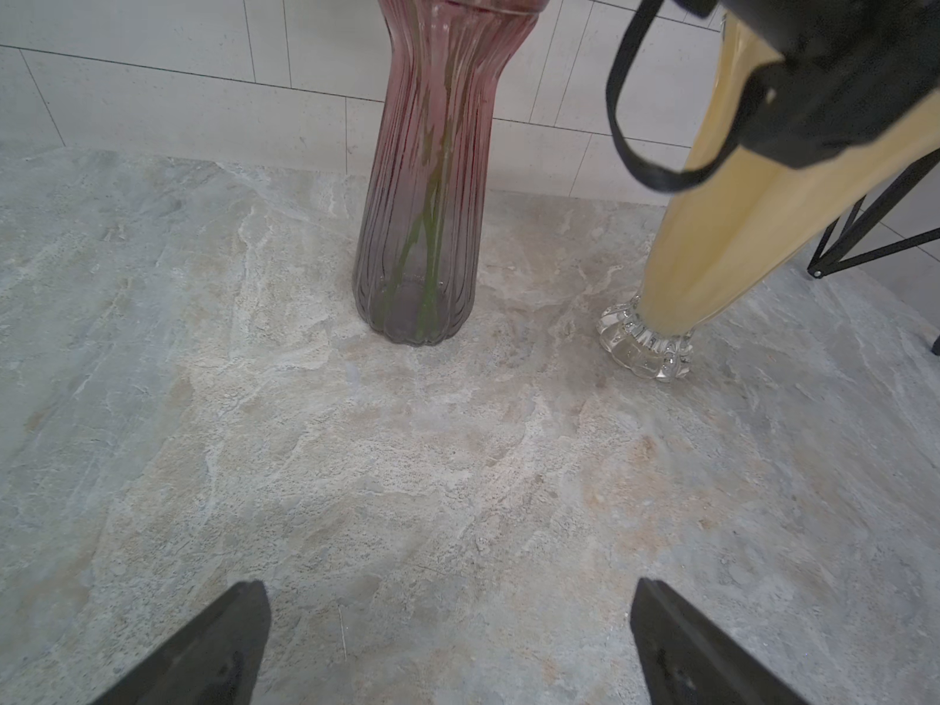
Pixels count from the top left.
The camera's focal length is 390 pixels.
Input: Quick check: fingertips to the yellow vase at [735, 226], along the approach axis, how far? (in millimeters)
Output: Approx. 207mm.
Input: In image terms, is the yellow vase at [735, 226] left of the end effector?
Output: no
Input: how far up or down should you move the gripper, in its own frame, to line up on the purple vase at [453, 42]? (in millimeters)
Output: Up 134mm.
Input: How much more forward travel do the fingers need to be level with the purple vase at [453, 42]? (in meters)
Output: About 0.183m.
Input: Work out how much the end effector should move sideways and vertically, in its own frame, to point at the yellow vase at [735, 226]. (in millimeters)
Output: Right 185mm and up 48mm.
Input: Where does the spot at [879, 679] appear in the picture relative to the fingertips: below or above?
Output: Below.
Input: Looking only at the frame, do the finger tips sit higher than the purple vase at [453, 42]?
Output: No.
